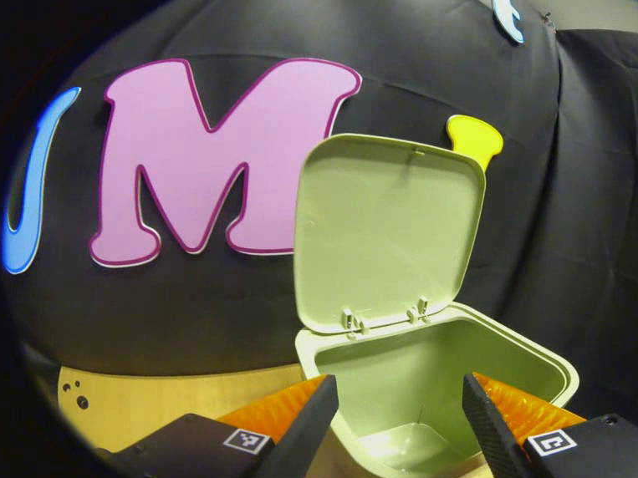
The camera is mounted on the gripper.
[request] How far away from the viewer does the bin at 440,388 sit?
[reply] 29.2 cm.
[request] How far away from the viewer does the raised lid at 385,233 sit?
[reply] 23.2 cm.
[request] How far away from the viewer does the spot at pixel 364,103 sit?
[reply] 33.1 cm.
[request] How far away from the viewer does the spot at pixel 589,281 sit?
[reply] 39.5 cm.
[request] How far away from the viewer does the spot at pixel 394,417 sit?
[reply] 31.7 cm.
